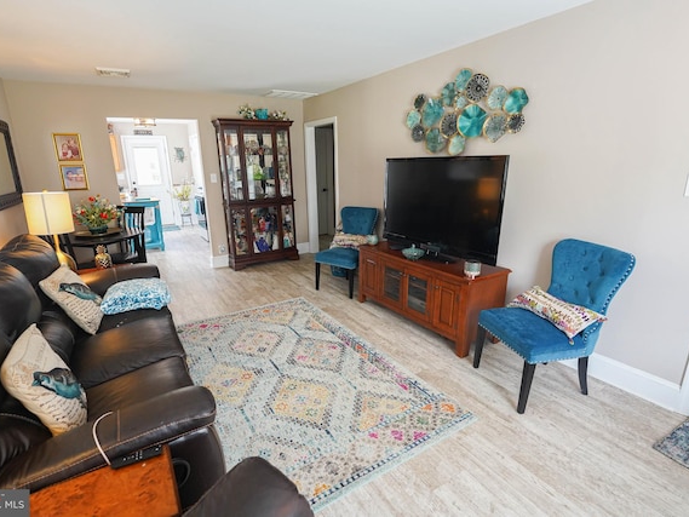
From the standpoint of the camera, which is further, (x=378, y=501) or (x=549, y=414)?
(x=549, y=414)

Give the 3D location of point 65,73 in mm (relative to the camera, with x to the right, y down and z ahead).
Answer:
(-2776, -1842, 3488)

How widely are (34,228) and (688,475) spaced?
426 cm

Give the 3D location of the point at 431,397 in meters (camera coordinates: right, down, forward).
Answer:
(0.55, 0.88, 2.29)

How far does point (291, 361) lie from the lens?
269cm

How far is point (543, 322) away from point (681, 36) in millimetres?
1703

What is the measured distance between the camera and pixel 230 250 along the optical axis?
5054 mm

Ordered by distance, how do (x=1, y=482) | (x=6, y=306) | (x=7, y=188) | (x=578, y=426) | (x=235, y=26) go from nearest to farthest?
(x=1, y=482) < (x=6, y=306) < (x=578, y=426) < (x=235, y=26) < (x=7, y=188)

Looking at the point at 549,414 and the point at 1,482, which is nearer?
the point at 1,482

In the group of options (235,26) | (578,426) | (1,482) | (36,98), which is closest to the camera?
(1,482)

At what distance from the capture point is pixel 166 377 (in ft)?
5.57

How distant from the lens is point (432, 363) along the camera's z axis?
2687mm

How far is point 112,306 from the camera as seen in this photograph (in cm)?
236

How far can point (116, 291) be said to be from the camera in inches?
95.8

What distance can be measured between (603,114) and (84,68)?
170 inches

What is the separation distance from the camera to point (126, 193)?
774 cm

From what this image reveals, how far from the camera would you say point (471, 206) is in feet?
9.18

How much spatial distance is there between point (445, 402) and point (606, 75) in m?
2.25

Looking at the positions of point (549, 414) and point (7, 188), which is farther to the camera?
point (7, 188)

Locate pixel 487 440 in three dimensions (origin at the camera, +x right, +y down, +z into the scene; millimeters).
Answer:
(763, 976, 1955)

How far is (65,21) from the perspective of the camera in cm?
227

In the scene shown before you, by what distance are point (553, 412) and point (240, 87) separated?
4530 millimetres

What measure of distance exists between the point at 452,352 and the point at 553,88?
2.02 metres
